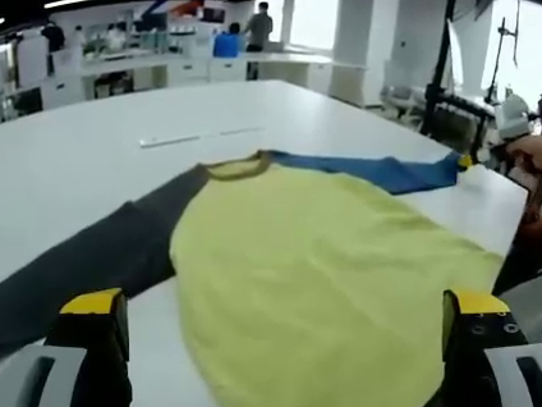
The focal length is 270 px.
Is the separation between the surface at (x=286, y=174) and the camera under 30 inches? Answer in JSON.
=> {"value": true}
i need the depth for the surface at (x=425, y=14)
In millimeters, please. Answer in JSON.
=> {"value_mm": 3098}
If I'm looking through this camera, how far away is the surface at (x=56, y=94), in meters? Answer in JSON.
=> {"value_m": 1.675}
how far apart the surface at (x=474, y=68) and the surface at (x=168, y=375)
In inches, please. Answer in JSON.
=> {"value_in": 182.2}
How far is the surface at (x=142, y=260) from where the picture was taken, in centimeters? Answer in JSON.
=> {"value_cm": 26.5}
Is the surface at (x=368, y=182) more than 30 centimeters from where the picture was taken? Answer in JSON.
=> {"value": true}
